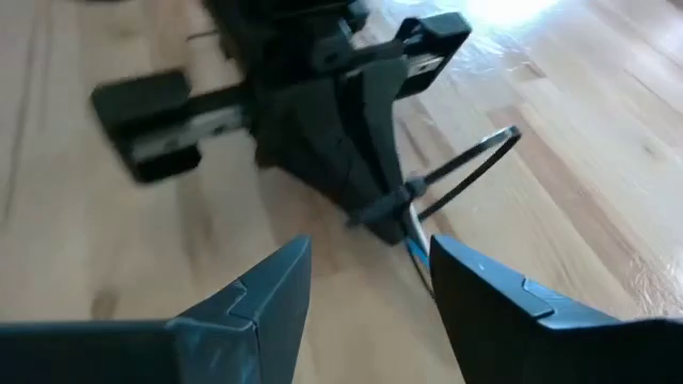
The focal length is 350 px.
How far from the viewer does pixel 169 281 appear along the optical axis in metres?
0.166

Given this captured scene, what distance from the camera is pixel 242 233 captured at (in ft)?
0.604

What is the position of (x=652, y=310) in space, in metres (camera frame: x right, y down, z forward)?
(0.173, 0.065, 0.190)

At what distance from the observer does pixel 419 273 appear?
0.185 m

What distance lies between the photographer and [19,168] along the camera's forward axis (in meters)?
0.187

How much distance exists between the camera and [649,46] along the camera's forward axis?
347mm

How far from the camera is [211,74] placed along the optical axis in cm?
24.6

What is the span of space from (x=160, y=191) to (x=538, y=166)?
242 millimetres

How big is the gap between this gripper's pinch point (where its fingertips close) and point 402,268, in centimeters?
8.2

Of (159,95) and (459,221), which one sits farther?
(459,221)

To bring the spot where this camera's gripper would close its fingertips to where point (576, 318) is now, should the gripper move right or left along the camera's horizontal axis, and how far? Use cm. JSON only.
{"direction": "right", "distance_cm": 2.9}

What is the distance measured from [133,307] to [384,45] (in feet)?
0.578

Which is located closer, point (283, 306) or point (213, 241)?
point (283, 306)

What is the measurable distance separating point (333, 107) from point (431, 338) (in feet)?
0.390

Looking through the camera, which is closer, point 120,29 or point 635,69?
point 120,29

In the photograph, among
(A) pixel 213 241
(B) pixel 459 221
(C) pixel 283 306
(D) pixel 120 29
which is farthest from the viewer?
(D) pixel 120 29

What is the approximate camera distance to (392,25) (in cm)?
30.8

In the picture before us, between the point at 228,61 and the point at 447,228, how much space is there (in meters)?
0.195

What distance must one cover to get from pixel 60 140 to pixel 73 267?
0.276 ft

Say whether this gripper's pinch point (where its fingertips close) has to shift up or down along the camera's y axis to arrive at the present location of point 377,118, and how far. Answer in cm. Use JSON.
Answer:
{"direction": "up", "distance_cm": 5.2}

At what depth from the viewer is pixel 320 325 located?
0.537ft

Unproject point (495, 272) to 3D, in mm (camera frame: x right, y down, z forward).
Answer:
(35, 18, 77)

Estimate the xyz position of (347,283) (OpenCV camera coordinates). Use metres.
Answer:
(0.003, 0.046, 0.177)

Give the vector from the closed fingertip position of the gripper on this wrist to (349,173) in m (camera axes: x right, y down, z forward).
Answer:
(-0.007, -0.027, 0.039)

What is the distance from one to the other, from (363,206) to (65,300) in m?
0.141

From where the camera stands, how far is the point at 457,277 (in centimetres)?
8.4

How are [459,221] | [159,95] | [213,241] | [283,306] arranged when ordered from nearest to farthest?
[283,306] → [159,95] → [213,241] → [459,221]
